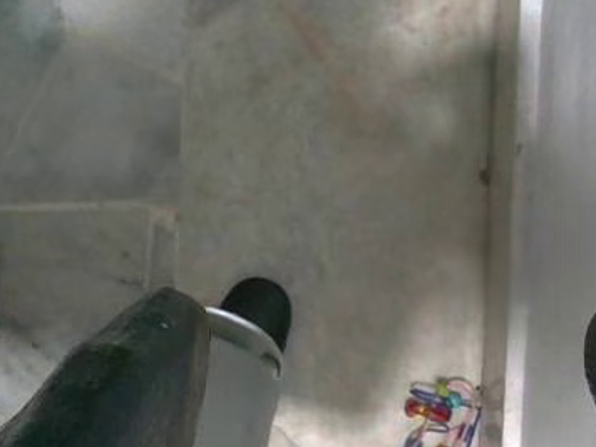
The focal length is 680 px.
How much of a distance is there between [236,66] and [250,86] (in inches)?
0.89

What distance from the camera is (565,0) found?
47.2cm

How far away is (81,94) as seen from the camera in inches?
26.02

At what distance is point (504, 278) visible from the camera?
0.55 metres

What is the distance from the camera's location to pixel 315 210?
2.109ft

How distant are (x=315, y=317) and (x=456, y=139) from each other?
214 mm

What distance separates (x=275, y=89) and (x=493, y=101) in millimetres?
204

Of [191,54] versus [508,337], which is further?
[191,54]

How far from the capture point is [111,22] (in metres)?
0.66

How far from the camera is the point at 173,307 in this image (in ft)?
0.30

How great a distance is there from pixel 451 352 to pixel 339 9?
0.34 m

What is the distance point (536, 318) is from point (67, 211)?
0.43 meters

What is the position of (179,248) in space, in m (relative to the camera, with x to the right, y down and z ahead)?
(-0.110, 0.024, 0.647)

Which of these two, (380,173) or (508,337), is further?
(380,173)

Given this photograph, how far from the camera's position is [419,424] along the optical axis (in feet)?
2.00

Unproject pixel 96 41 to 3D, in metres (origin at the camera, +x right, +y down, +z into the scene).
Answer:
(-0.188, -0.170, 0.663)

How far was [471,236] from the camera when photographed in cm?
63.3

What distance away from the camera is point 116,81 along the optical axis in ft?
2.17

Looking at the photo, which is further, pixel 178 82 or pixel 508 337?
pixel 178 82

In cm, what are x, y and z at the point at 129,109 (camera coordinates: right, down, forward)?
(-15.7, -10.6, 65.8)

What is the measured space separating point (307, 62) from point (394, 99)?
0.09 metres
